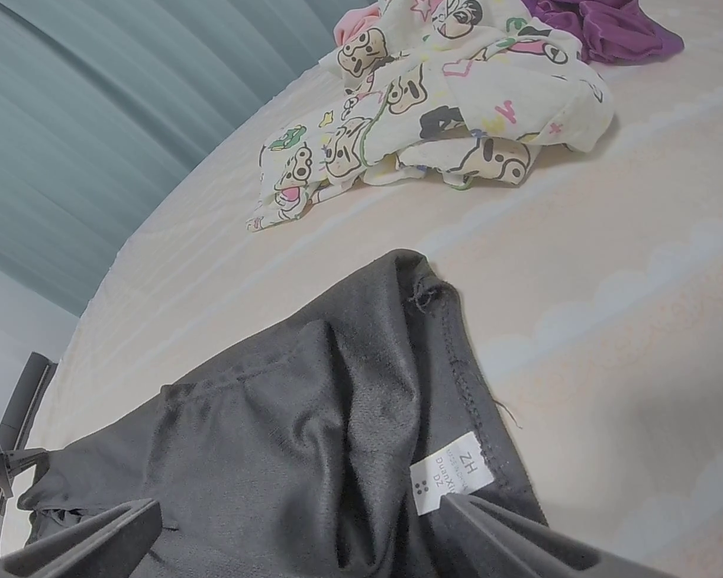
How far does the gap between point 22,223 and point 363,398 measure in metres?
2.44

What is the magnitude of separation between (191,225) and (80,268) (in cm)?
189.8

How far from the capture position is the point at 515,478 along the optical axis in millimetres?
90

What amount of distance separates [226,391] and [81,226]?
2.07 m

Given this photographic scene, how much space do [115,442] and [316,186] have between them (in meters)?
0.30

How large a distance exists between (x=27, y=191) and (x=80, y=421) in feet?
6.18

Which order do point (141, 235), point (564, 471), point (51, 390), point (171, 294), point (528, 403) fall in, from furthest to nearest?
point (141, 235) > point (51, 390) > point (171, 294) > point (528, 403) > point (564, 471)

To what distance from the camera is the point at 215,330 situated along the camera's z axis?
24.4 centimetres

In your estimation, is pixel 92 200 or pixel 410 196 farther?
pixel 92 200

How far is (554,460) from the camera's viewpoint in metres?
0.09

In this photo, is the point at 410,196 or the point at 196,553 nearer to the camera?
the point at 196,553

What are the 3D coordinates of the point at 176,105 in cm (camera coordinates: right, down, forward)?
(-79.5, -90.2, 118.5)

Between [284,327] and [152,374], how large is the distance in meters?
0.20

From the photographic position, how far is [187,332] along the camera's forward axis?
27.1 cm

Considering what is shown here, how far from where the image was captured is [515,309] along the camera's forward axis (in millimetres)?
130

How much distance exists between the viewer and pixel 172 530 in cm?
11.7

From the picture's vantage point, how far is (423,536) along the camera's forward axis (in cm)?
8.7

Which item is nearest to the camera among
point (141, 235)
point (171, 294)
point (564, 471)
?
point (564, 471)

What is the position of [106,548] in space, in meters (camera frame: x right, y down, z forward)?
(-0.057, 0.059, 0.038)

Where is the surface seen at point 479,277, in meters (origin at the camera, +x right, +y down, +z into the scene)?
(0.057, -0.007, 0.149)

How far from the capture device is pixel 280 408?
13.6 centimetres

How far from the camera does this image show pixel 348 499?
9.6 cm

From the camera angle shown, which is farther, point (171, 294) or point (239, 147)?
point (239, 147)
